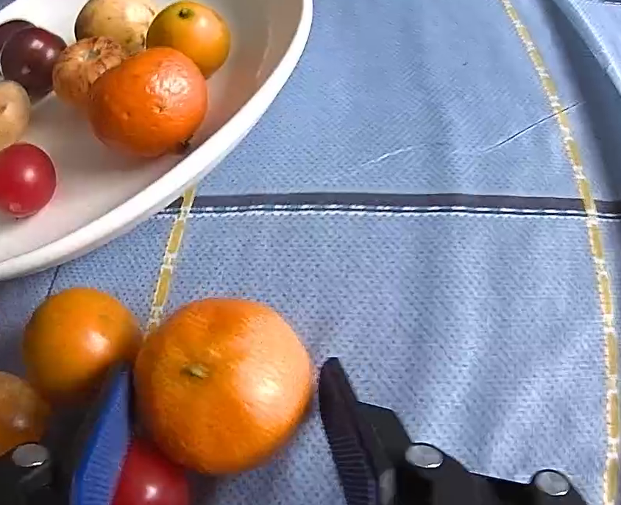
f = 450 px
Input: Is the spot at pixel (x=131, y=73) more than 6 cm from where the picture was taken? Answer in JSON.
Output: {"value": true}
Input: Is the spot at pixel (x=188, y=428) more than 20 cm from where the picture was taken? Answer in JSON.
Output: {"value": false}
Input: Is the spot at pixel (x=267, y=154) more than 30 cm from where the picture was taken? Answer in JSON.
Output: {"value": false}
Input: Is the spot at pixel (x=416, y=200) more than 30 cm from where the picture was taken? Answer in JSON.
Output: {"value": false}
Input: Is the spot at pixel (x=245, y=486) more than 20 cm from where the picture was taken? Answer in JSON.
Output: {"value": false}
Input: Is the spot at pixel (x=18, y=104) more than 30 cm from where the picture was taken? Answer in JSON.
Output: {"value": false}
